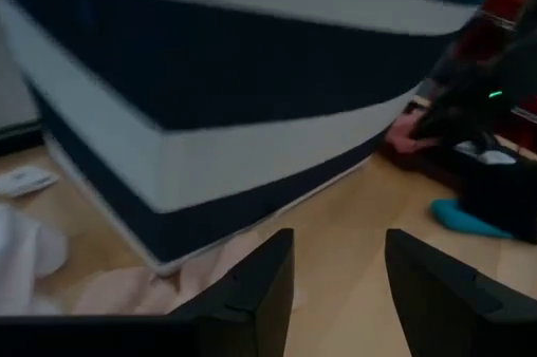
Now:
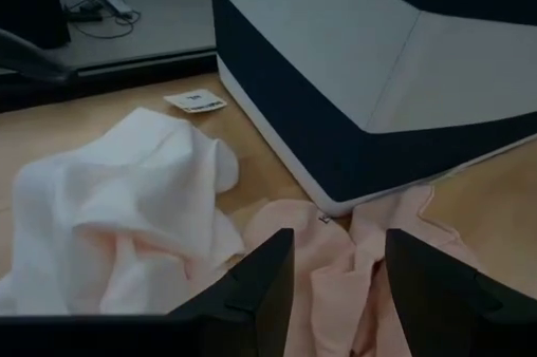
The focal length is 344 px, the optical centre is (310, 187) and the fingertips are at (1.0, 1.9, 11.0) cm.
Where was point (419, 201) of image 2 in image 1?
[240, 249]
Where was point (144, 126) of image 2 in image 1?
out of view
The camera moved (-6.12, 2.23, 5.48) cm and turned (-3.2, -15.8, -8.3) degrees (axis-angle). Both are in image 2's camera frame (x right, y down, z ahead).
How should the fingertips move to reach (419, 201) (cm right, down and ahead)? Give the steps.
Match in image 1: (240, 249)
Lens distortion: small
With the camera's turn undone = (240, 249) rotated by (3.2, 15.8, 8.3) degrees = (329, 225)
Disparity in x = 329 − 419 = -90 px
Pixels from centre = 329 − 310 = 19 px
Depth = (focal length × move right − pixels from centre × move ahead) ÷ disparity = (344 × (-6.12) − 19 × 5.48) ÷ (-90) = (-2105.28 − 104.12) ÷ (-90) = -2209.4 ÷ (-90) = 24.5 cm
Right of the camera = (x − centre x) × depth ÷ focal length = (419 − 310) × 24.5 ÷ 344 = 7.8 cm
Down from the camera = (y − centre y) × depth ÷ focal length = (201 − 187) × 24.5 ÷ 344 = 1.0 cm
Offset = (right, down, depth) − fingertips = (7.8, 1.0, 24.5) − (1.0, 1.9, 11.0) = (6.8, -0.9, 13.5) cm
Is that point where the fingertips would close? no
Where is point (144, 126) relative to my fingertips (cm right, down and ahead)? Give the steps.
Match in image 1: out of view, so can't triangulate
Depth ≈ 24.0 cm
Right of the camera = (x − centre x) × depth ÷ focal length = (144 − 310) × 24.0 ÷ 344 = -11.6 cm
Down from the camera = (y − centre y) × depth ÷ focal length = (126 − 187) × 24.0 ÷ 344 = -4.3 cm
Offset = (right, down, depth) − fingertips = (-11.6, -4.3, 24.0) − (1.0, 1.9, 11.0) = (-12.6, -6.2, 13.0) cm
Is that point where the fingertips would close? no
